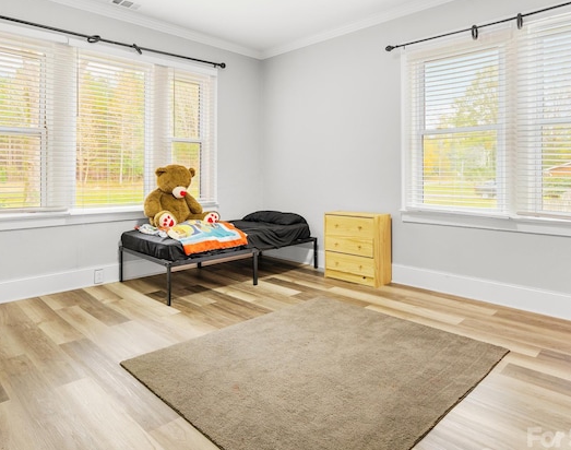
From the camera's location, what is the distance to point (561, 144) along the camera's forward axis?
3.02 metres

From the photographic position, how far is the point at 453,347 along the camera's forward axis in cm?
254

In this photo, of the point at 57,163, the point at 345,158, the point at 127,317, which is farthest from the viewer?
the point at 345,158

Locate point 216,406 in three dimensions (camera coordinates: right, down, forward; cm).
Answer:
(-32, 84, 191)

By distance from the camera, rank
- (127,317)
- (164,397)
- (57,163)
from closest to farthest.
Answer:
(164,397)
(127,317)
(57,163)

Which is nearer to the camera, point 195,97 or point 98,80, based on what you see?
point 98,80

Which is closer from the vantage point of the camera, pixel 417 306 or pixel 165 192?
pixel 417 306

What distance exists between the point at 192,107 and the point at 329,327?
303 cm

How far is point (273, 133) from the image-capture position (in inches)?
208

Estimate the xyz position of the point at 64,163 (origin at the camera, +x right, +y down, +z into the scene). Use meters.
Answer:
(-2.02, -0.57, 3.74)

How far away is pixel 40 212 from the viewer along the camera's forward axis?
3647mm

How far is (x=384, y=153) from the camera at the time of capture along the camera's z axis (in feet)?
13.4

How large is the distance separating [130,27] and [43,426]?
3684 mm

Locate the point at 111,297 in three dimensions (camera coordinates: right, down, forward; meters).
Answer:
(-1.52, 0.63, 3.60)

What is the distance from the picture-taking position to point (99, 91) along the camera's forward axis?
12.8 feet

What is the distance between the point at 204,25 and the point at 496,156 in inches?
127

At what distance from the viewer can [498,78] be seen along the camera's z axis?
10.9ft

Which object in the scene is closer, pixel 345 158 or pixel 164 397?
pixel 164 397

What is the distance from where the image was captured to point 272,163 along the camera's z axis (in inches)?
209

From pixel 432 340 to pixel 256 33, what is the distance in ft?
12.2

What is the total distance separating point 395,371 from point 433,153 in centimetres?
227

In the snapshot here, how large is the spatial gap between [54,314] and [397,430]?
269 cm

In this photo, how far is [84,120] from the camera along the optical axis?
383cm
